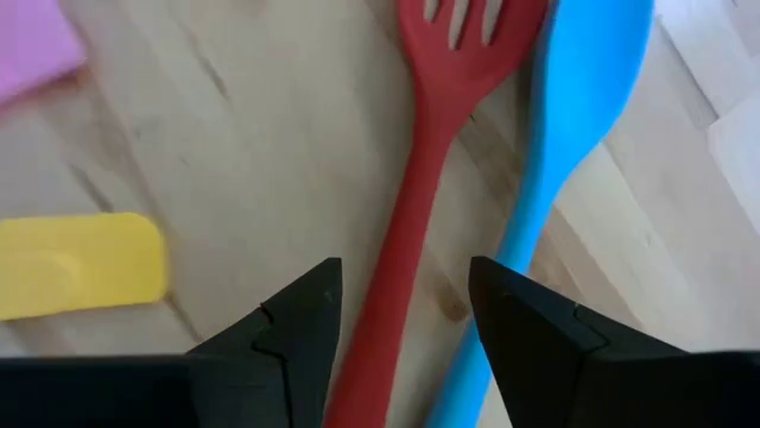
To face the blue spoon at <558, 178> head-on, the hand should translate 5.7 cm right and 1.7 cm up.
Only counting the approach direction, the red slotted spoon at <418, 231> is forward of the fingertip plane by 3.5 cm.
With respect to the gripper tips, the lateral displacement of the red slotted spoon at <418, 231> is 0.4 cm right.
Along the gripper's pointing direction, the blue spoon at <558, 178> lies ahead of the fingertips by 4.5 cm.
